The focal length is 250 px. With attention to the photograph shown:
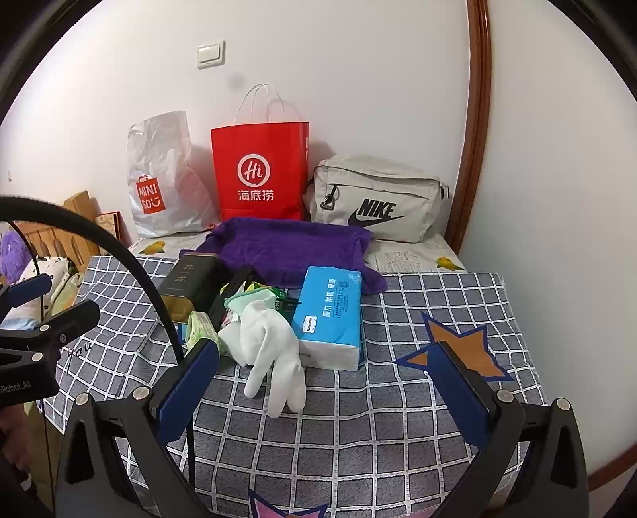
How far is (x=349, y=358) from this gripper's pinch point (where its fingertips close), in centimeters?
17.7

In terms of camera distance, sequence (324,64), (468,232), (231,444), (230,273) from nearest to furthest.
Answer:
(231,444), (230,273), (324,64), (468,232)

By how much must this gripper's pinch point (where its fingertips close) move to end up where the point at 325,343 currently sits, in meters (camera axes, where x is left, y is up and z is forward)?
(0.000, -0.048, 0.150)

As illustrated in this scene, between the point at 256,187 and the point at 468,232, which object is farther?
the point at 468,232

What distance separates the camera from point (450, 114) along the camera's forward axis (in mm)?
568

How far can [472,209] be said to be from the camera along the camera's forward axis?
26.72 inches

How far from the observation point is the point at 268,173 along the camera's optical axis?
1.804ft

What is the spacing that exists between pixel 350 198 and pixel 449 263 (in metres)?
0.29

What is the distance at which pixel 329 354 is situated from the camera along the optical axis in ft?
0.94

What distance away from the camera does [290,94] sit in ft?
1.82

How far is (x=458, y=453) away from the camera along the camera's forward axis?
199 mm

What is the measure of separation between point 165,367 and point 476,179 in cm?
89.5

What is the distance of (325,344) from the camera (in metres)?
0.28

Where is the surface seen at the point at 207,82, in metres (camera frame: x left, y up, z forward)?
(0.346, 0.561, 0.508)

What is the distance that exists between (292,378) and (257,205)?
46.9 centimetres

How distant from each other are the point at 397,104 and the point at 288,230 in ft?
1.59

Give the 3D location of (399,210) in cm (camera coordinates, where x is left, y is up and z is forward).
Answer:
(-18.7, 15.0, 57.3)

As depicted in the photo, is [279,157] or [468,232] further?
[468,232]

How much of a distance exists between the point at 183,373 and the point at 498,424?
10.6 centimetres

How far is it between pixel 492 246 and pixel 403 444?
1.982 feet

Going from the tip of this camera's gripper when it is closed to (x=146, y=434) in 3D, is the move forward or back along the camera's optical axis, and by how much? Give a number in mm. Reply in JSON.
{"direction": "back", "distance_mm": 86}

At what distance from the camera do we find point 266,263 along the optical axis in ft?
1.62

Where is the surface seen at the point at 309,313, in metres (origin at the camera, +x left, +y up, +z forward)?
(0.018, -0.055, 0.312)

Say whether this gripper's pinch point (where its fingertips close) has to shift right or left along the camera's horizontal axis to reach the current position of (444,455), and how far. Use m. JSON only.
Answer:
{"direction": "right", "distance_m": 0.141}

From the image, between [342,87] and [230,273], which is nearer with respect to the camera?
[230,273]

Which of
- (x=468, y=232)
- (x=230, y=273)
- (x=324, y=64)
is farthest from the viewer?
(x=468, y=232)

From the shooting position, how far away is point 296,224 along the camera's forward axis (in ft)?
1.94
